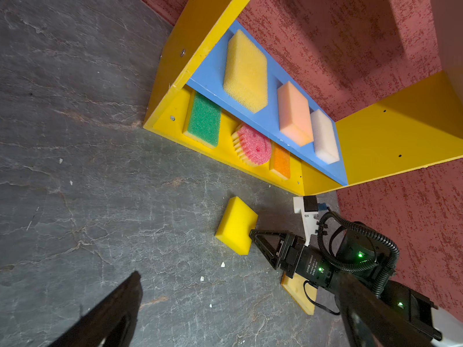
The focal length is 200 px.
Question: From the camera's view, which way should the gripper move to get away from the green sponge @ (201,128): left or right?
Answer: Right.

Question: If the robot clears objects from right to left in the image, which does it pick first, the green sponge @ (201,128) or the orange sponge @ (296,127)?
Answer: The orange sponge.

